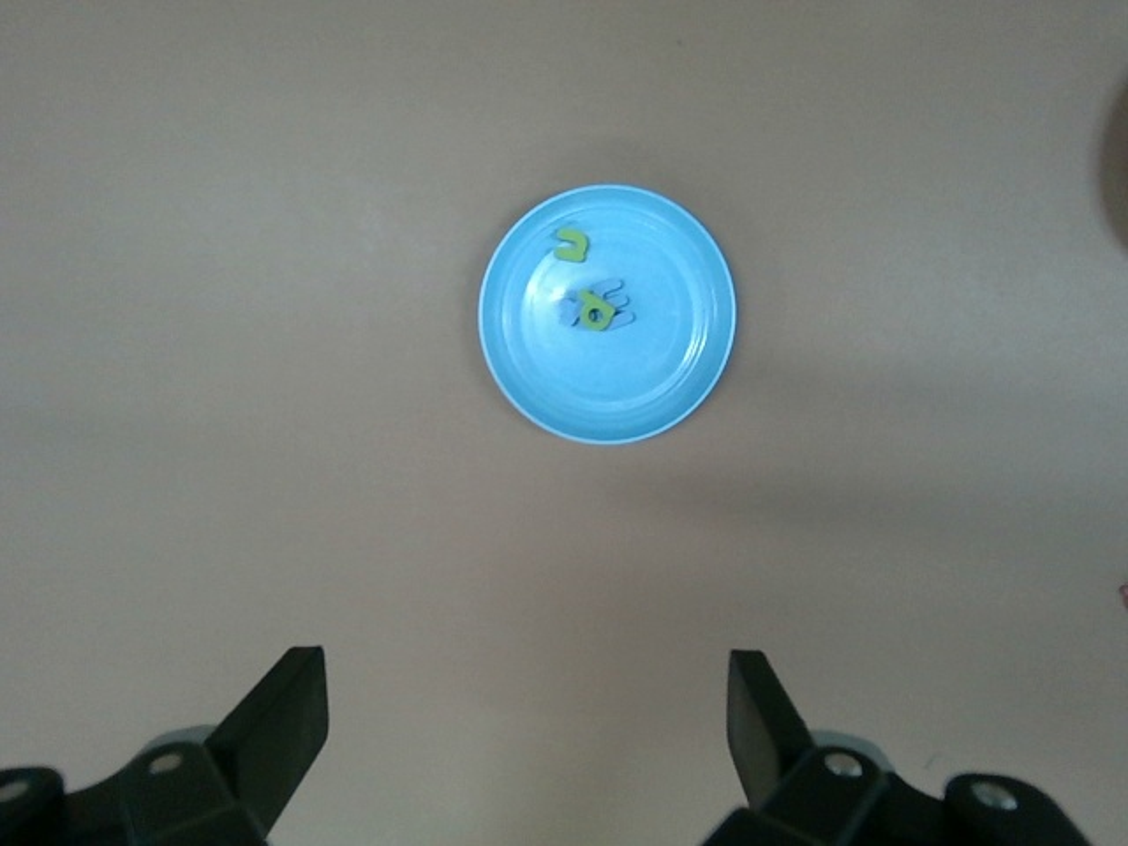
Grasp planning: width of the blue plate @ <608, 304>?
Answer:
around 19.7 centimetres
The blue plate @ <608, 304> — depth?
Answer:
around 53.4 centimetres
